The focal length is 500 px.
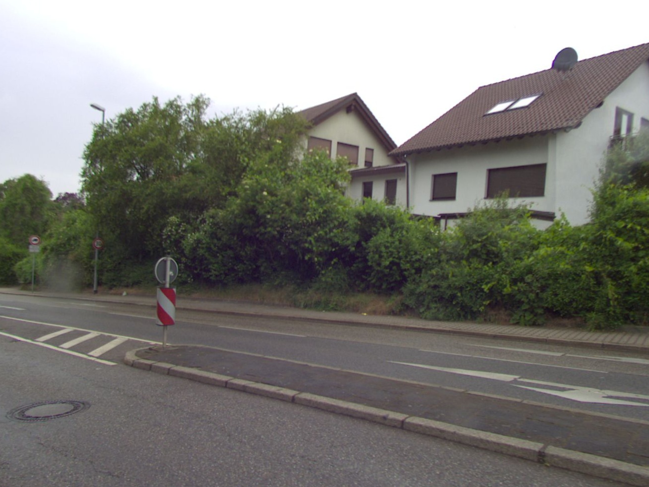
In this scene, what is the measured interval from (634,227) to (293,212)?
10146mm

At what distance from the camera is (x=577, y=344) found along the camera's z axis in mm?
10869

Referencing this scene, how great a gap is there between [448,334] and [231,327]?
582cm

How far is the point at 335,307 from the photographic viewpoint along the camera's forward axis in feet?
55.5

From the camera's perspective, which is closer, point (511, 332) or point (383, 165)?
point (511, 332)

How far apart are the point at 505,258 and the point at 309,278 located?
7.96m

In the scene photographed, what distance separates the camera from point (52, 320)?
14.3m

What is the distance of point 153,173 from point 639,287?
76.1 feet

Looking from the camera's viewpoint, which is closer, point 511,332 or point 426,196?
point 511,332

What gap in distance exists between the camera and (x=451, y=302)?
573 inches

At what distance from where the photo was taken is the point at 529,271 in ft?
43.7

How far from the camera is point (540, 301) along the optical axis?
42.7 feet

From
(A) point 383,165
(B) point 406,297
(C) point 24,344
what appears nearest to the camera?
(C) point 24,344

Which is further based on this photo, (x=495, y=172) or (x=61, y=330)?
(x=495, y=172)

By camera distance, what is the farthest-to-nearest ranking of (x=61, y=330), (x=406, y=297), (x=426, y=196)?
(x=426, y=196) → (x=406, y=297) → (x=61, y=330)

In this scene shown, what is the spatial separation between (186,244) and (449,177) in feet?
45.0

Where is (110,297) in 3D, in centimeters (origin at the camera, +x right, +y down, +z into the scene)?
(-1160, 283, 2621)

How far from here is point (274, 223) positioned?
18.3 meters

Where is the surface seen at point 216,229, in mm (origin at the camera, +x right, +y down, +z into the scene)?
(-4511, -590, 20577)

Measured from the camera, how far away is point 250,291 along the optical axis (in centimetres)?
2019

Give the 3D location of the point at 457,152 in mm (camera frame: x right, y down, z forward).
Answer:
(6612, -4403, 25435)

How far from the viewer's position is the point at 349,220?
1666 centimetres

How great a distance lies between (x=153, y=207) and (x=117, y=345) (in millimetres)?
13987
